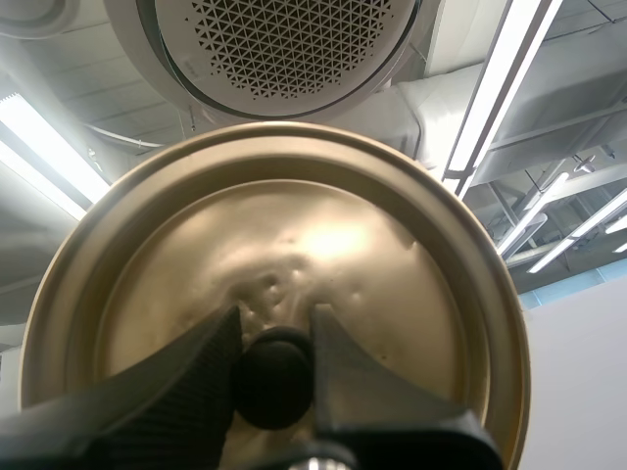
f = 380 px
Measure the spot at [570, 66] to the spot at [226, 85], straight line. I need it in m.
About 1.952 meters, straight-line.

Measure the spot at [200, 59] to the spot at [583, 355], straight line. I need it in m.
About 0.988 meters, straight-line.

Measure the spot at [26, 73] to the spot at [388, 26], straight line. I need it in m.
About 1.241 meters, straight-line.

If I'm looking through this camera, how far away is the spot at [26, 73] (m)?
It's about 1.314 meters away.

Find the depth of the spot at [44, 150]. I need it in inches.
The spot at [44, 150] sits about 50.7 inches away.

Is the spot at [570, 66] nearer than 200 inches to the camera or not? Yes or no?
Yes

